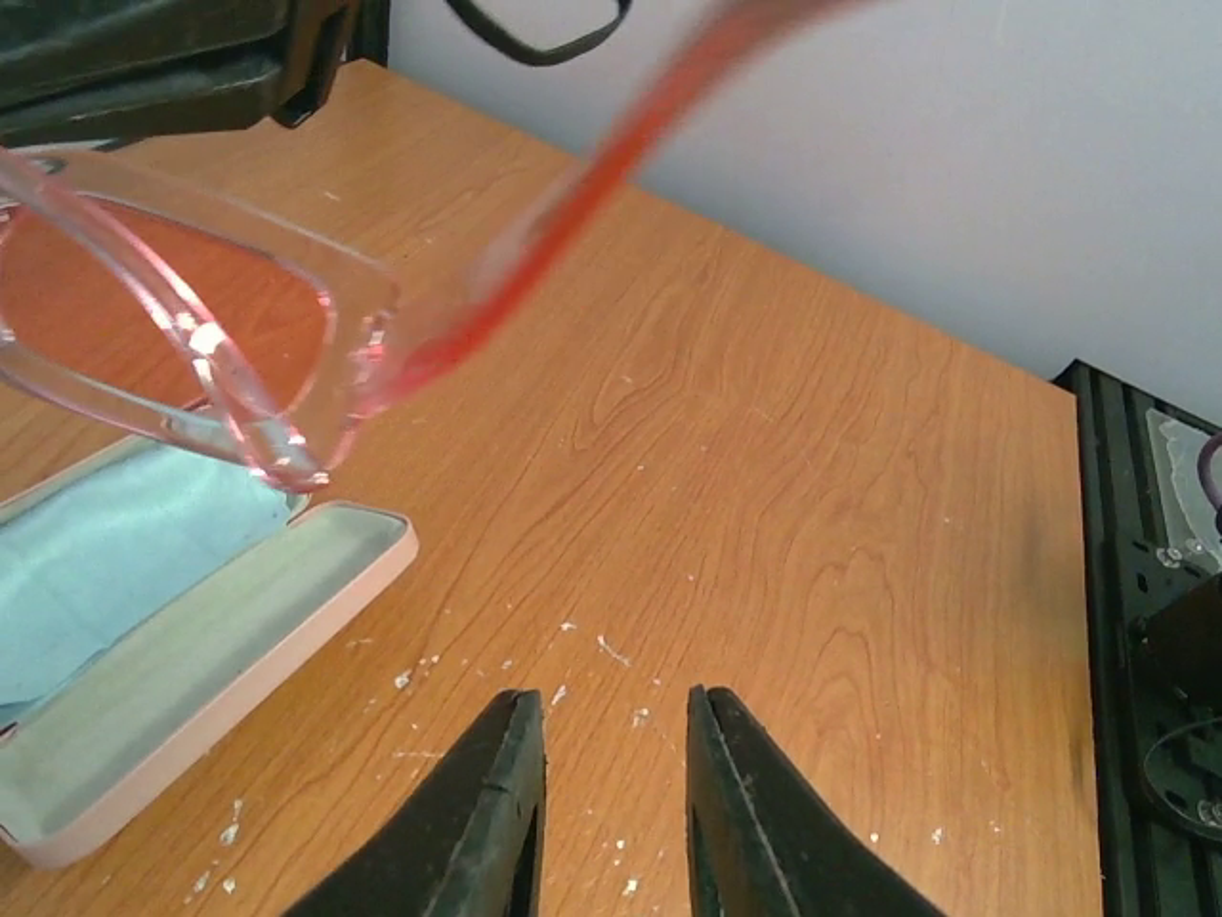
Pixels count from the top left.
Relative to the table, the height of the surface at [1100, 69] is 202 millimetres.
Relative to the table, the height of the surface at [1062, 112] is 169 millimetres.
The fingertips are 220 millimetres off the table.
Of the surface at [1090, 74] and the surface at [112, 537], the surface at [112, 537] is lower.
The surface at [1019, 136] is 144 millimetres above the table.
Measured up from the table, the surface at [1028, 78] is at 180 millimetres.
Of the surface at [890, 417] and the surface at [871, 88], the surface at [871, 88] is higher.
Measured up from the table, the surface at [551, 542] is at 0 millimetres.
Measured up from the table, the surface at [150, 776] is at 44 millimetres.
